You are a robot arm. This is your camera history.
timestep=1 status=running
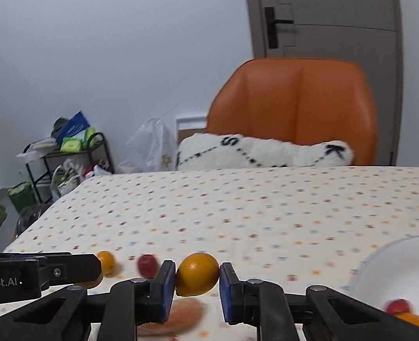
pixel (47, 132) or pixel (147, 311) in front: pixel (147, 311)
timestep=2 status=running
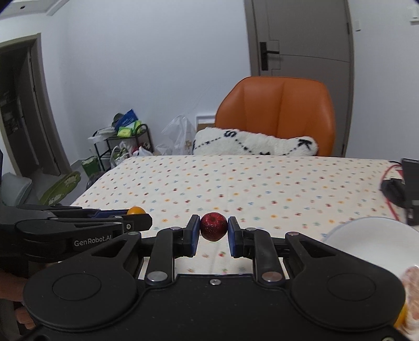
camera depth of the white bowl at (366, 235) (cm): 17.7
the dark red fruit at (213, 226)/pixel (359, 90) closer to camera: dark red fruit at (213, 226)
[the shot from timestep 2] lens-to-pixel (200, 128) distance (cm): 164.9
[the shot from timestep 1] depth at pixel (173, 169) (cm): 166.6
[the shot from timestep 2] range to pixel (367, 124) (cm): 107.8
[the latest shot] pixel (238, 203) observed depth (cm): 30.6
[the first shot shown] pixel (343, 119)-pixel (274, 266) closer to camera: pixel (274, 266)
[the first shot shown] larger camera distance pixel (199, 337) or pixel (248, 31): pixel (248, 31)
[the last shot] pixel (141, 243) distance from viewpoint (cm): 8.6
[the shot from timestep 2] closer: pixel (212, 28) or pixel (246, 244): pixel (246, 244)
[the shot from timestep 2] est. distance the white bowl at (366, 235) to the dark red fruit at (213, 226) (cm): 19.5
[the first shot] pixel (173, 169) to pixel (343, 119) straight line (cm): 114.7
